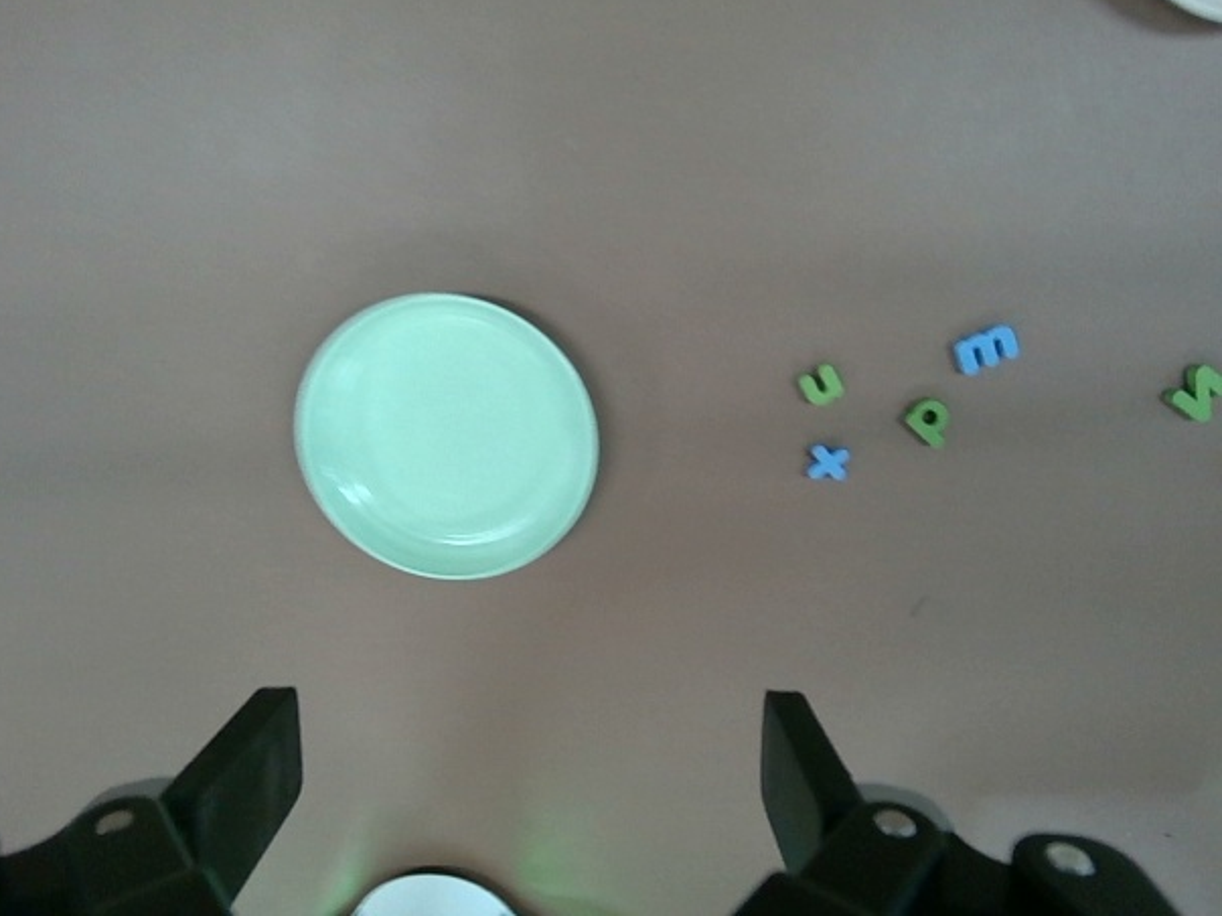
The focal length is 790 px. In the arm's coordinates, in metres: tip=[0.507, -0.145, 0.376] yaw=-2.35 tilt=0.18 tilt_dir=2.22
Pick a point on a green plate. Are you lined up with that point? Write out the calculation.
Green plate: at (444, 420)
Where the gripper would land: (577, 388)
Offset right in the picture ≈ -0.092 m
Offset up in the picture ≈ -0.028 m
Picture right, in the arm's axes = (cos(yaw), sin(yaw)) = (cos(-2.35), sin(-2.35)) = (-0.703, -0.711)
Picture up, in the arm's axes = (-sin(yaw), cos(yaw)) = (0.711, -0.703)
Move = offset right · picture right + offset up · picture up = -0.092 · (-0.703, -0.711) + (-0.028) · (0.711, -0.703) = (0.045, 0.085) m
Target = tip + move = (0.507, -0.145) + (0.045, 0.085) = (0.552, -0.060) m
Distance to move = √(0.045² + 0.085²) = 0.096 m
Lined up (within 0.02 m)? 0.096 ≥ 0.02, so no
